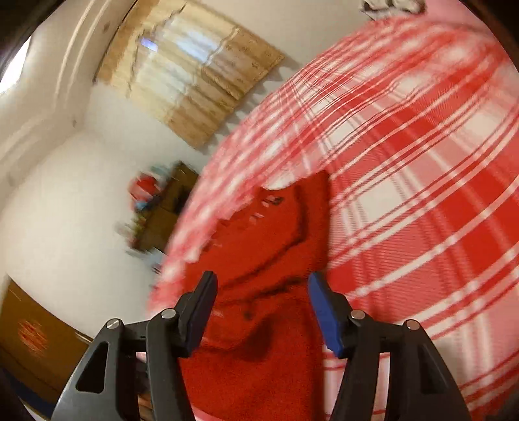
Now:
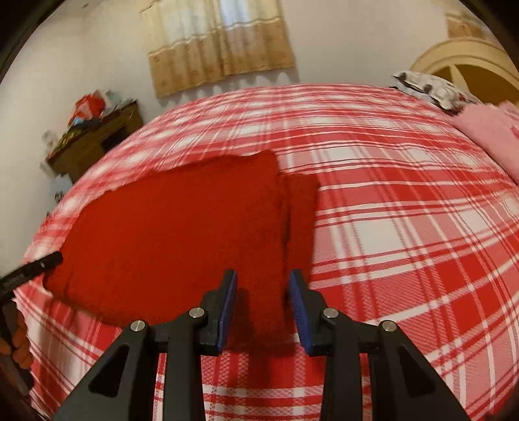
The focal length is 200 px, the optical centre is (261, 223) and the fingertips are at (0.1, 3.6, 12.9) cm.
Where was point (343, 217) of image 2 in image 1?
[350, 197]
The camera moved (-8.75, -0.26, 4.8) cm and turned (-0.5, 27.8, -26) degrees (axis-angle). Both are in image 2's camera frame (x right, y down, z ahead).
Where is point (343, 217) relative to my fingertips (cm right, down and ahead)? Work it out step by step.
Same point in image 1: (350, 197)
Lens distortion: small
Corrected for the turn = (350, 197) rotated by (0.5, -27.8, 26) degrees = (253, 215)
Shift in x = 253 − 343 = -90 px
Pixels from centre = 253 − 261 = -8 px
Depth = (focal length × move right − pixels from centre × move ahead) / shift = (200 × (-8.75) − (-8) × 4.8) / (-90) = (-1750 − (-38.4)) / (-90) = -1711.6 / (-90) = 19.0 cm
Right of the camera ≈ 8.4 cm
Down from the camera ≈ -0.6 cm
Offset = (right, down, depth) − fingertips = (8.4, -0.6, 19.0) − (0.1, 3.6, 12.9) = (8.3, -4.2, 6.1) cm
Would the fingertips close on that exact spot? no
